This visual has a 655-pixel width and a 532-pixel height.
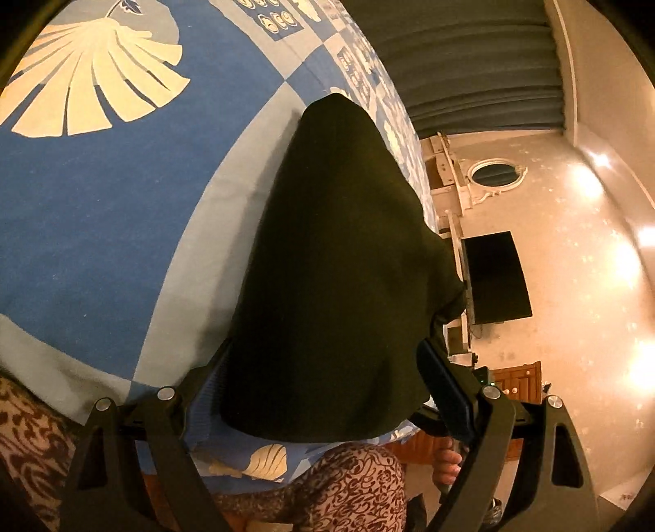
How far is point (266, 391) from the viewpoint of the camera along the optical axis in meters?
0.095

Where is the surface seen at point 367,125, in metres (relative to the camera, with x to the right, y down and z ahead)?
(0.030, -0.117, 0.171)

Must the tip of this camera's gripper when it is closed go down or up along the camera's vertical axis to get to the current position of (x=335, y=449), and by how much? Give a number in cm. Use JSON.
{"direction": "down", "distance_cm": 20.9}

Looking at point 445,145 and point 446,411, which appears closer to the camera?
point 446,411

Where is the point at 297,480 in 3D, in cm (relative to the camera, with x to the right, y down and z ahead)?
(-4.2, 28.4, 25.6)

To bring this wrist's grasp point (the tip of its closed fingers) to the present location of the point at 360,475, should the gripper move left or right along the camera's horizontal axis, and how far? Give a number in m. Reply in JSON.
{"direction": "right", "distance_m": 0.040}

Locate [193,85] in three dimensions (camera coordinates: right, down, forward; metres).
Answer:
(-0.077, -0.107, 0.097)

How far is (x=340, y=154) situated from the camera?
0.144 metres

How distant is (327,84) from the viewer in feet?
0.892

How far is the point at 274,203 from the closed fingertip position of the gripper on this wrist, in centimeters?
8.1

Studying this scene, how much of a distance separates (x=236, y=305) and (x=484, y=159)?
3.619 m

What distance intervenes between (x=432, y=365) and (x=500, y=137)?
12.950 feet

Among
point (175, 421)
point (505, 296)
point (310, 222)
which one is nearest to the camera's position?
point (175, 421)

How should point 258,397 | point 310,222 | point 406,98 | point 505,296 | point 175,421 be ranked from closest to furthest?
1. point 175,421
2. point 258,397
3. point 310,222
4. point 505,296
5. point 406,98

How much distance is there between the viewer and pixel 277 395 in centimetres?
9.5

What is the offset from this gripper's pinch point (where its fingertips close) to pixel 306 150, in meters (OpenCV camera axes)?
(-0.014, -0.115, 0.018)

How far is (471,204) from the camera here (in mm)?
2463

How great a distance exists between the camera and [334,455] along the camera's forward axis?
0.901 ft

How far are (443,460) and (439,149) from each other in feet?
10.304

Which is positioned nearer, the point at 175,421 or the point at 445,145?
the point at 175,421

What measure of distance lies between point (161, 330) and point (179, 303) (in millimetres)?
14

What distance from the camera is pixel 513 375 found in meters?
1.220

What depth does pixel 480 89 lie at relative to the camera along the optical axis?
203.4cm

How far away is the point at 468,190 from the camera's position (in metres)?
2.438

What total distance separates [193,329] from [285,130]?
158 mm

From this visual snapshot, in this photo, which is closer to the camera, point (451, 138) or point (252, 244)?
point (252, 244)

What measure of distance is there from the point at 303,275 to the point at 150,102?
4.57 inches
